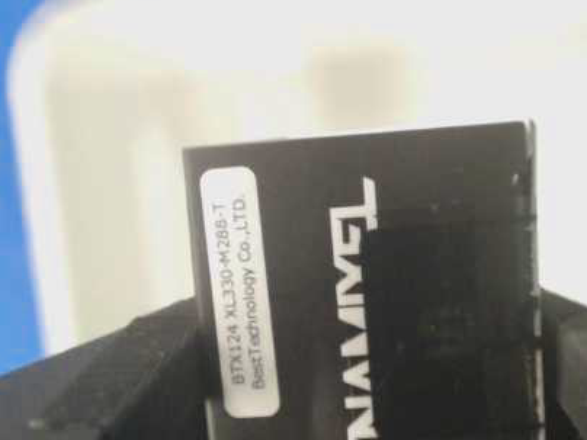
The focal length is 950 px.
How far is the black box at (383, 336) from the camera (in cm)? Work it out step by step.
True size ≈ 4.6 cm
Endpoints: (203, 350), (538, 325)
Size in the image = √((538 − 203)² + (350 − 325)²) = 336 px
Distance from the camera = focal length × true size ÷ size in the image = 950 × 4.6 ÷ 336 = 13.0 cm
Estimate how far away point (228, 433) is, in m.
0.135
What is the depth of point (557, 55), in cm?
30.4
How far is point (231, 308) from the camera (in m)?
0.131
